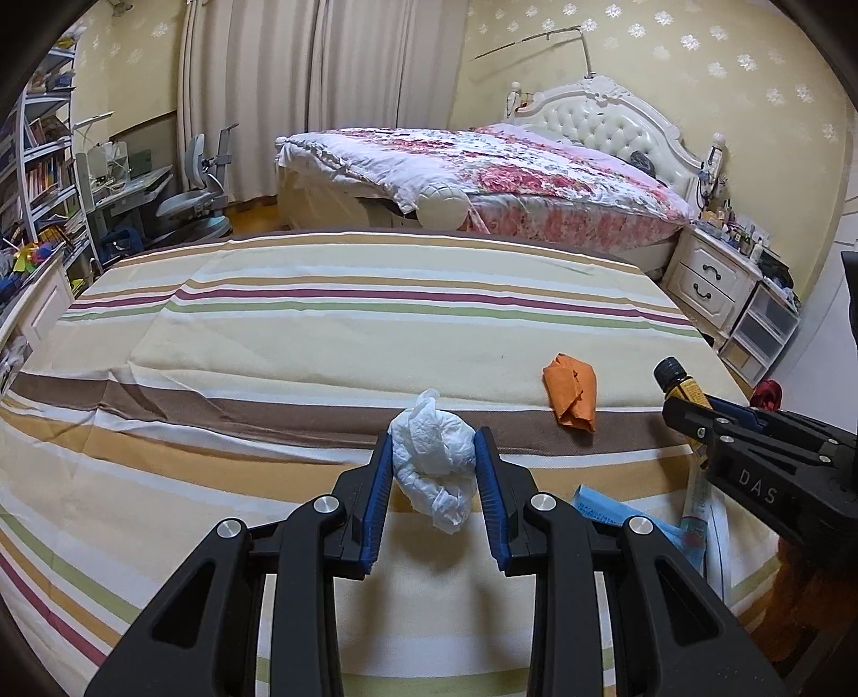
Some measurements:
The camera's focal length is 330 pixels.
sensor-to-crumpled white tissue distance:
4.2 inches
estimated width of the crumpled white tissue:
1.6 inches
